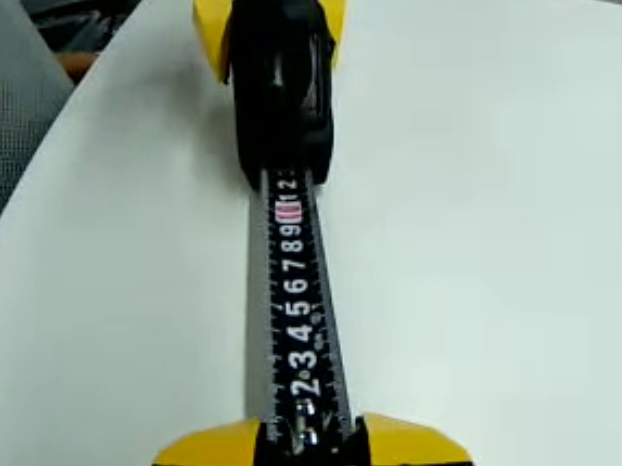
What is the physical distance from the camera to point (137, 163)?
0.778 feet

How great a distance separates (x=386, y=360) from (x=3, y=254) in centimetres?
18.1

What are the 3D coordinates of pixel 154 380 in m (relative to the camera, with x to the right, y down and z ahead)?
(-0.054, 0.052, 0.147)

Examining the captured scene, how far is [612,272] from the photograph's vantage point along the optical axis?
0.585 ft

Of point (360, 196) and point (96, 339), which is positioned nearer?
point (96, 339)

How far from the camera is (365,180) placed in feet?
0.736

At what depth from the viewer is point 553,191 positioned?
8.65 inches

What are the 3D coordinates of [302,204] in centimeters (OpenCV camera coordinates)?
(-0.4, -1.1, 18.7)

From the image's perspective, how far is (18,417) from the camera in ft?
0.429

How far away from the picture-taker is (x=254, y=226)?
0.202 metres

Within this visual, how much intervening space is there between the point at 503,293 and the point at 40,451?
18.4 centimetres

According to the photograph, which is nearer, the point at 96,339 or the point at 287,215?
the point at 96,339

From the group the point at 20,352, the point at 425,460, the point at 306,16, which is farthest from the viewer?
the point at 306,16

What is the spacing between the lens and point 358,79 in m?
0.307

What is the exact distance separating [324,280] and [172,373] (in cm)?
6.3

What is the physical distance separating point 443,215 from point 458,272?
0.034 metres

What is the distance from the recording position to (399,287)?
0.583 ft

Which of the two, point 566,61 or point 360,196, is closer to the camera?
point 360,196

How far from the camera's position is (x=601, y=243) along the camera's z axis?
0.192 metres

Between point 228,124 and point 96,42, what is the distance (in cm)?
125.0

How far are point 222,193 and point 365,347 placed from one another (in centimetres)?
10.5

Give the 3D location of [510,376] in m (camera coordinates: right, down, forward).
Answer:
(0.071, 0.052, 0.147)

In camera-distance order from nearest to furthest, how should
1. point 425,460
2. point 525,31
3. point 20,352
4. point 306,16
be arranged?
point 425,460, point 20,352, point 306,16, point 525,31
